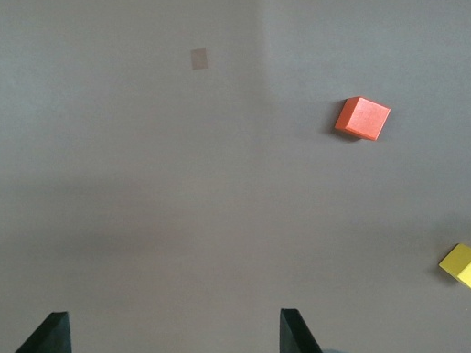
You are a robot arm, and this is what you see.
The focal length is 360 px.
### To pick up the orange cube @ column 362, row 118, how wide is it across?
Approx. 6.1 cm

